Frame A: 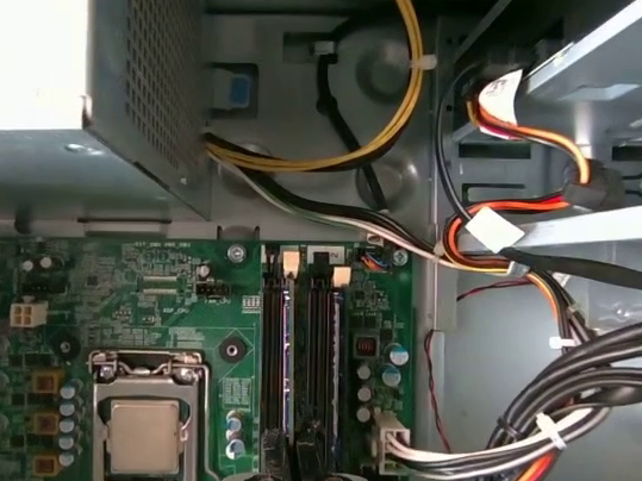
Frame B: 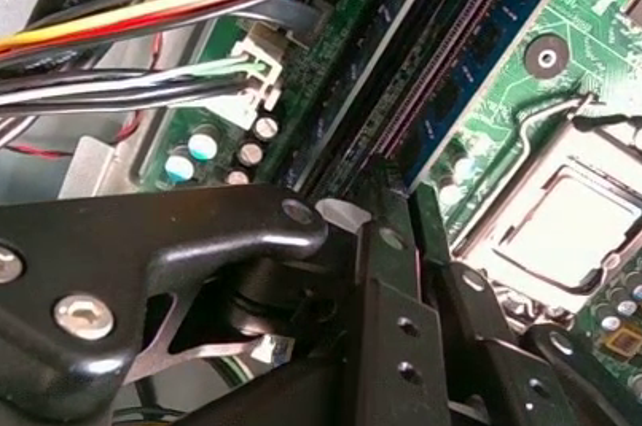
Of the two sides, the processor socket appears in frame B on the right.
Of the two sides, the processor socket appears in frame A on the left.
